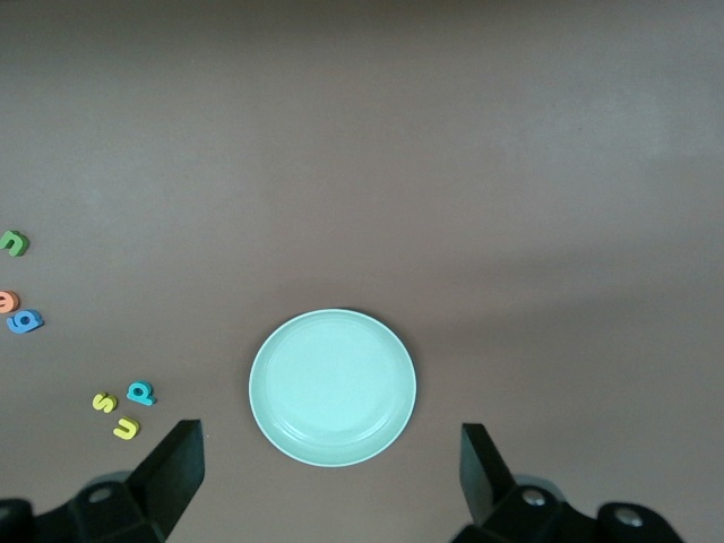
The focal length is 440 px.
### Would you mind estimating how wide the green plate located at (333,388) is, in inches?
Approximately 7.8in

